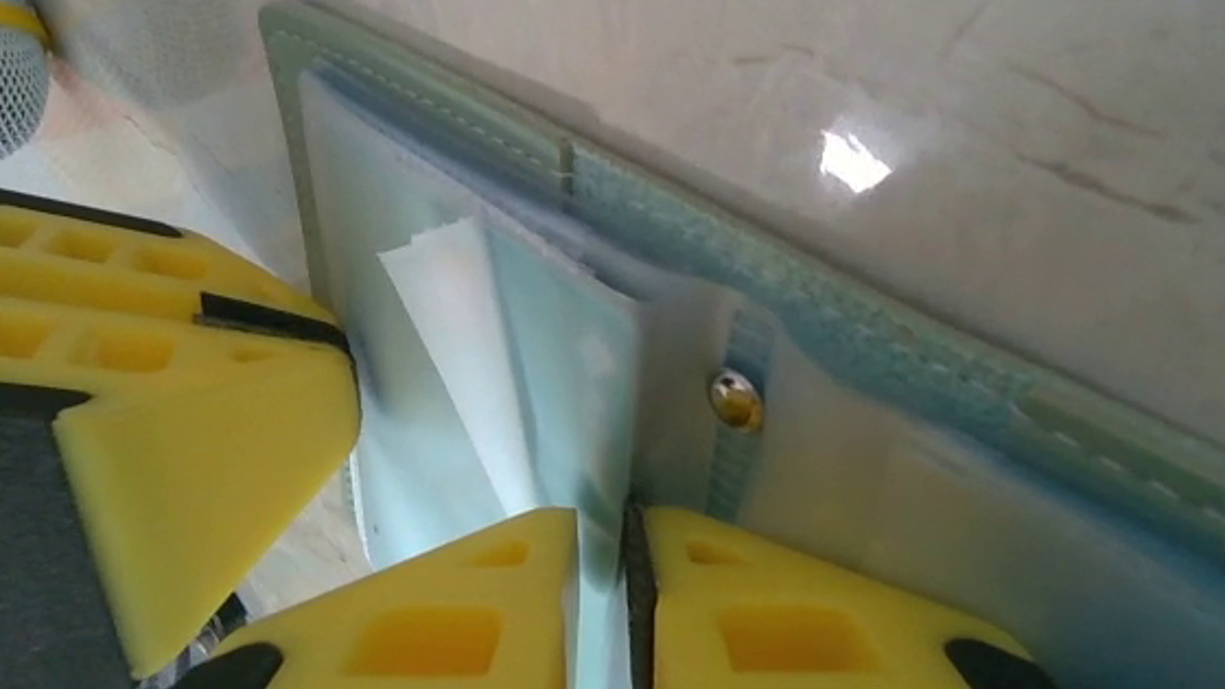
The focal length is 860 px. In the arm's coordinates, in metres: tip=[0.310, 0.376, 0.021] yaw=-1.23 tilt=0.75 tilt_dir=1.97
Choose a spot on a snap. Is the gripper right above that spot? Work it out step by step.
Snap: at (733, 396)
Where the gripper would land: (619, 541)
Gap right in the image ~ 0.010 m
Gap up in the image ~ 0.023 m
Image right, in the arm's axes = (cos(yaw), sin(yaw)) = (cos(-1.23), sin(-1.23)) = (0.334, -0.942)
Image up, in the arm's axes = (-sin(yaw), cos(yaw)) = (0.942, 0.334)
Move = gap right * image right + gap up * image up = 0.010 * (0.334, -0.942) + 0.023 * (0.942, 0.334) = (0.025, -0.002) m
Target = tip + move = (0.310, 0.376) + (0.025, -0.002) = (0.335, 0.374) m
Distance to move = sqrt(0.025**2 + (-0.002)**2) = 0.025 m
Lined up (within 0.02 m)? 0.025 >= 0.02, so no
